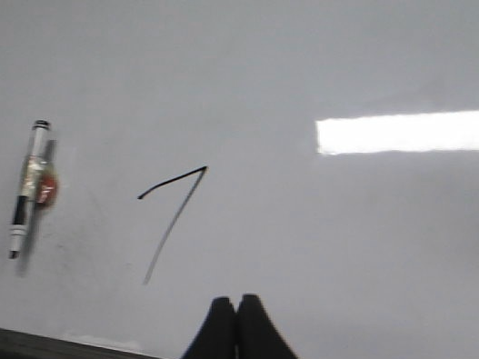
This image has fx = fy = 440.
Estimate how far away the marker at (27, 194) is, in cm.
42.4
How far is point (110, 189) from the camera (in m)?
0.413
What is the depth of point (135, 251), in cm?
38.2
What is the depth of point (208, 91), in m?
0.415
